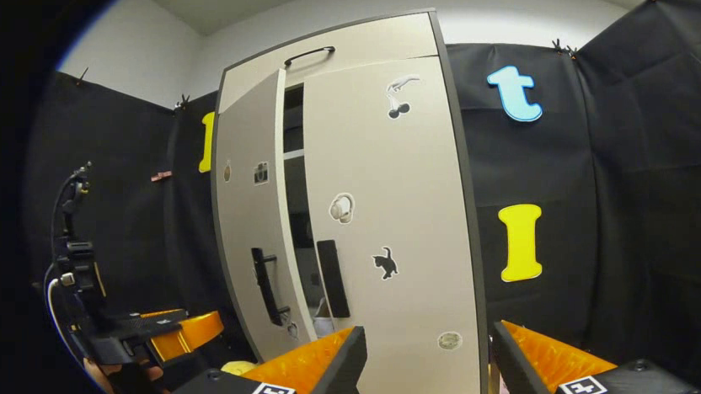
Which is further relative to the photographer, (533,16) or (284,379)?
(533,16)

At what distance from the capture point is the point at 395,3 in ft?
3.608

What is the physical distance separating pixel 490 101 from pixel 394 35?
613mm

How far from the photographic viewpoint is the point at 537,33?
85.8 cm

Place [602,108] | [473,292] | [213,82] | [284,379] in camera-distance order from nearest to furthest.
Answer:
[284,379] → [473,292] → [602,108] → [213,82]

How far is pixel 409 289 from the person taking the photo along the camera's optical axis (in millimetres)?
409

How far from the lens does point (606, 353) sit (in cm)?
54.3

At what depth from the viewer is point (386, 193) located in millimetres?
427

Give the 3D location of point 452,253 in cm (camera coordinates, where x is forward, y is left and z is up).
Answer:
(39.2, -15.7, -10.2)

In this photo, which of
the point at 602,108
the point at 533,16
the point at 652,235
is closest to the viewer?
the point at 652,235

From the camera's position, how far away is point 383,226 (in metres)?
0.425

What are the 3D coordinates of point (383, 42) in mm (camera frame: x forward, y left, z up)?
(458, -44, 348)

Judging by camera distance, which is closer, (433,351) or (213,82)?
(433,351)

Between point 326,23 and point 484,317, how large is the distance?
157.1 centimetres

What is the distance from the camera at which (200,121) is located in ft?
3.796

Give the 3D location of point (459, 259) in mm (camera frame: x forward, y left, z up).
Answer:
(388, -168, -113)

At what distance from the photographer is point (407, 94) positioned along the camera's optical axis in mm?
430

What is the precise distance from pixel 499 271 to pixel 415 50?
2.835 feet

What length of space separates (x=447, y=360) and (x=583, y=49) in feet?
4.587

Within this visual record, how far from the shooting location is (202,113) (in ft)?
3.806

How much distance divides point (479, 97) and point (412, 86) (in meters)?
0.630

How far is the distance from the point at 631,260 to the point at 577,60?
1019mm

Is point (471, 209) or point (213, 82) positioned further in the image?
point (213, 82)
